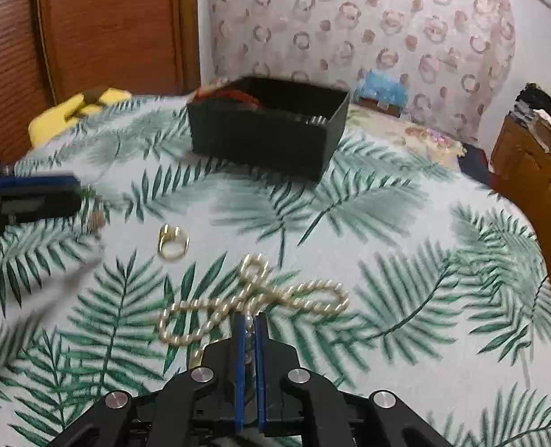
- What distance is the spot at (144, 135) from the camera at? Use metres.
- About 0.297 metres
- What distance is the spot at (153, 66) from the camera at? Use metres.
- About 1.028 metres
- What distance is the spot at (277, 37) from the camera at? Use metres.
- About 1.763 metres
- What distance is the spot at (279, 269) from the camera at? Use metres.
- About 0.164 metres
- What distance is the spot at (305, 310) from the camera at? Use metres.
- About 0.145 metres
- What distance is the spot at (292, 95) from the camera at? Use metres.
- About 0.302 metres
